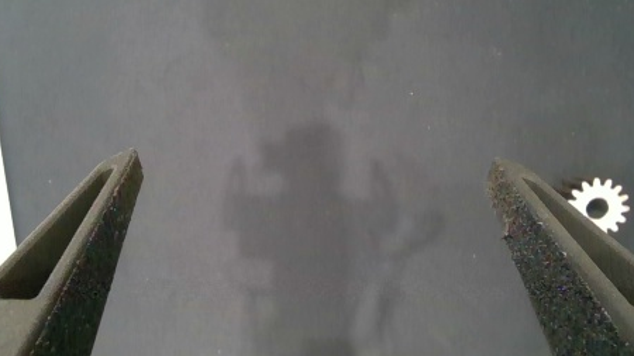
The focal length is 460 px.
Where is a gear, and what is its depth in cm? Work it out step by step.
Position in the image: (596, 199)
Endpoints: (582, 184), (624, 218)
Span in the image = sqrt((624 - 582)**2 + (218 - 184)**2) = 54 px
Real span ~ 3.8 cm
Distance from the camera = focal length * real span / span in the image = 460 * 3.8 / 54 = 32.4 cm
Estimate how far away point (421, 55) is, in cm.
32.7
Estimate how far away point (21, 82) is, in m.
0.35
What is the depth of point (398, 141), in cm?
33.7
